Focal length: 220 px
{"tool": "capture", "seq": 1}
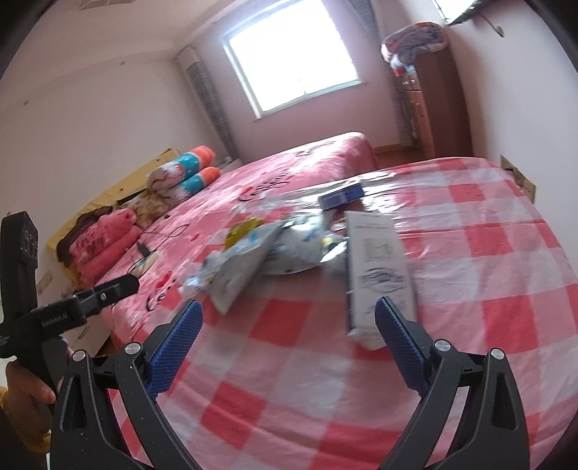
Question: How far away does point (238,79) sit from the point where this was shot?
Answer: around 2.34 m

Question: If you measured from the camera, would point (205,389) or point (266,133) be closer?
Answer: point (205,389)

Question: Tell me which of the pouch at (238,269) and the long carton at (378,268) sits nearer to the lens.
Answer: the long carton

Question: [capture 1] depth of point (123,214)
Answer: around 1.37 m

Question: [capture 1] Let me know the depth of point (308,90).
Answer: around 2.29 m

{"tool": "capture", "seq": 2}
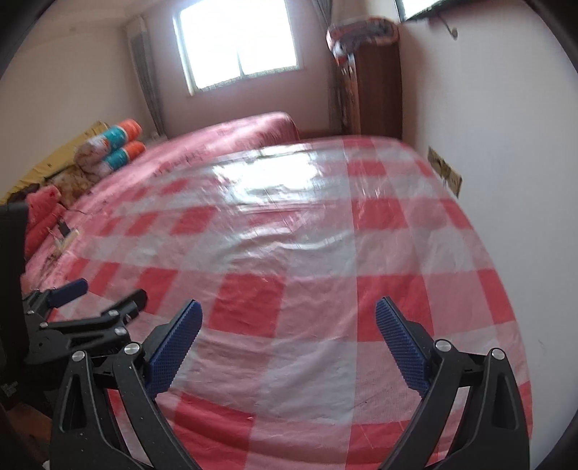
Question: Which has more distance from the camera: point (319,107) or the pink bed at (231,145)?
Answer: point (319,107)

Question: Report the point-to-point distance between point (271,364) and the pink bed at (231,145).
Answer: around 0.91 m

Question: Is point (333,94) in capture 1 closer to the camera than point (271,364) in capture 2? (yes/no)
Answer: no

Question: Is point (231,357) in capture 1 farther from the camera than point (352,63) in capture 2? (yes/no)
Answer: no

